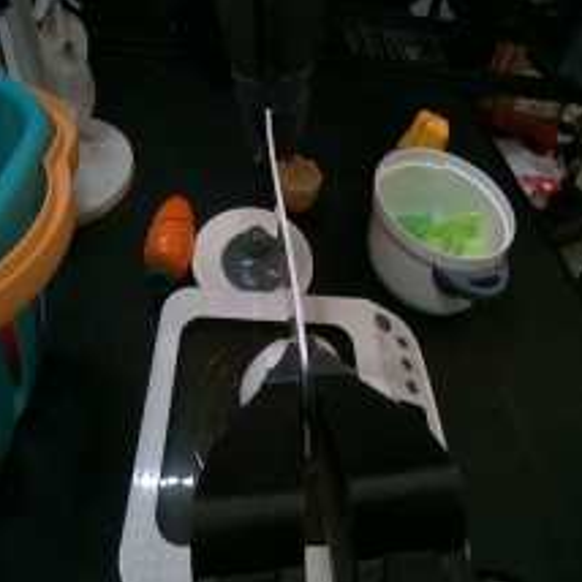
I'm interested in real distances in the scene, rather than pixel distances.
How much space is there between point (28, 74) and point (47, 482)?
9.58 inches

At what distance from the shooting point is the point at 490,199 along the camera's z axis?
1.340 feet

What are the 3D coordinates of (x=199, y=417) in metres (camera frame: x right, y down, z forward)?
(-0.056, 0.059, 0.264)

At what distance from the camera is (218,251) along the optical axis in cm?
38.1

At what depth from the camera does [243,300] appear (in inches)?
12.55

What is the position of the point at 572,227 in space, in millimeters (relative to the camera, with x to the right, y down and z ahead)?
(599, -102, 891)

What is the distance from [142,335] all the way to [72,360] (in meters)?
0.05

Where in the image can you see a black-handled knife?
(281, 224)

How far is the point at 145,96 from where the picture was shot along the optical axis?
51.8 centimetres

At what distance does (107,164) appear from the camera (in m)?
0.43

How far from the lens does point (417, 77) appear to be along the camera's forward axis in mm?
673

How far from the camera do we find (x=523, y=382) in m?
0.36

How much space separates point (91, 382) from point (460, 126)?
532mm

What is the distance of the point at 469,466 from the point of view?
12.02 inches

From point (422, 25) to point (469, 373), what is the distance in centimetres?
56.5

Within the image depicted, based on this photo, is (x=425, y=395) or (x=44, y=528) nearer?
(x=44, y=528)

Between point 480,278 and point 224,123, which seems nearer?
point 480,278

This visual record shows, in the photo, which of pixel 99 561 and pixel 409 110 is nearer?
pixel 99 561
